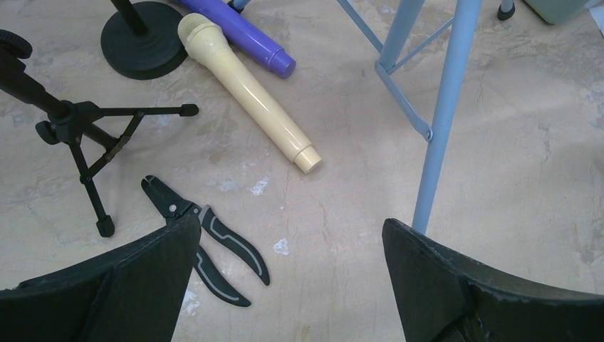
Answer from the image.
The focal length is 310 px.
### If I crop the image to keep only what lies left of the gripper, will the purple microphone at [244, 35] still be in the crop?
yes

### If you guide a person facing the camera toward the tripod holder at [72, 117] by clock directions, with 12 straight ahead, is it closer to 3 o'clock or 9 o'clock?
3 o'clock

